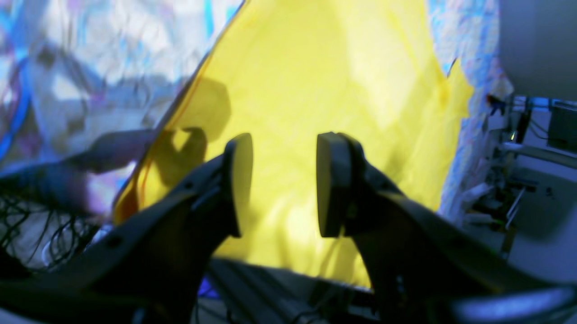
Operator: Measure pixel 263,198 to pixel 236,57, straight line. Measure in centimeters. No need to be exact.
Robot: 12
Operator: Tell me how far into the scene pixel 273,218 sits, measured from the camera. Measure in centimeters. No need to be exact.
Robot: 25
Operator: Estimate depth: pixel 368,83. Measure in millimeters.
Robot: 305
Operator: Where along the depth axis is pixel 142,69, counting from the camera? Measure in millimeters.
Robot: 144
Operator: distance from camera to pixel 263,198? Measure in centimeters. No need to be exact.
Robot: 23
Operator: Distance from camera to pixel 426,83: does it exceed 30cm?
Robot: yes
